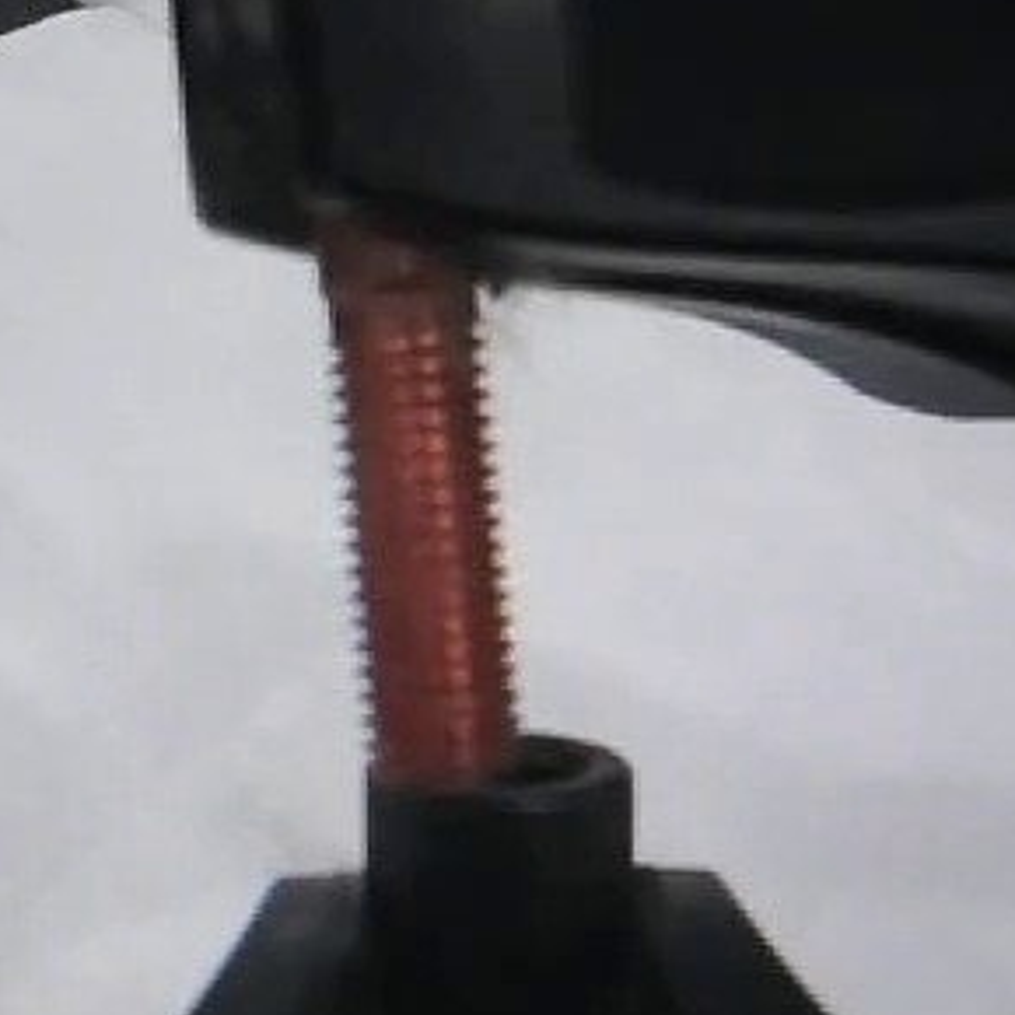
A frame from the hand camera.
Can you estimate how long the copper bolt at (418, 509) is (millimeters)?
Estimated 34 millimeters.

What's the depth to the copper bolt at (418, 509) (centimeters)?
Roughly 10.5 centimeters from the viewpoint.

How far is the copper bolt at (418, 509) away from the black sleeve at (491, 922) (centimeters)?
approx 2.5 centimeters

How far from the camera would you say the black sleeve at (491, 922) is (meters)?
The camera is 0.103 meters from the black sleeve at (491, 922).

